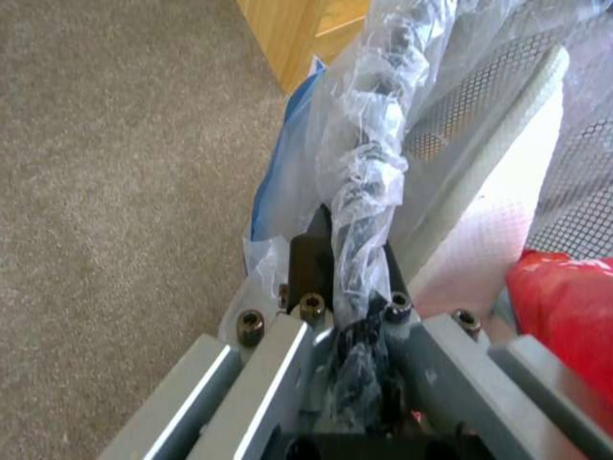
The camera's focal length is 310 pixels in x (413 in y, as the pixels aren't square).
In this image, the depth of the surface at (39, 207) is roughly 13in.
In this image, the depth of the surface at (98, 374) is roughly 12in.
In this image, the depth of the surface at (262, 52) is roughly 21in.
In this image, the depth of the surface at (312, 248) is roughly 5in.
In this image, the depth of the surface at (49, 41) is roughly 15in.
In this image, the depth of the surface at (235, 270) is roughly 15in.
